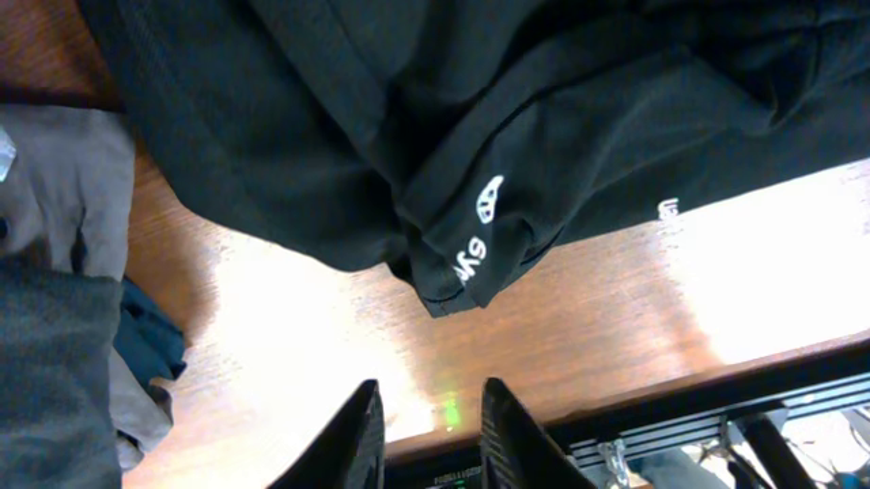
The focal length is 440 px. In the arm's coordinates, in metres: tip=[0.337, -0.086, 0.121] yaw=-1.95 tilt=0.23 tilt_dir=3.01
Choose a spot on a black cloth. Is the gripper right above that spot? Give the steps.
Black cloth: at (408, 122)
Where the gripper would land: (422, 198)
Offset right in the picture ≈ -0.005 m
Offset up in the picture ≈ 0.023 m
Picture right, in the arm's axes = (cos(yaw), sin(yaw)) = (cos(-1.95), sin(-1.95)) = (-0.370, -0.929)
Picture up, in the arm's axes = (-sin(yaw), cos(yaw)) = (0.929, -0.370)
Move = offset right × picture right + offset up × picture up = -0.005 × (-0.370, -0.929) + 0.023 × (0.929, -0.370) = (0.023, -0.004) m
New position = tip + move = (0.337, -0.086) + (0.023, -0.004) = (0.360, -0.090) m
Distance to move = √(0.023² + (-0.004)²) = 0.023 m
Lined up (within 0.02 m)? 0.023 ≥ 0.02, so no
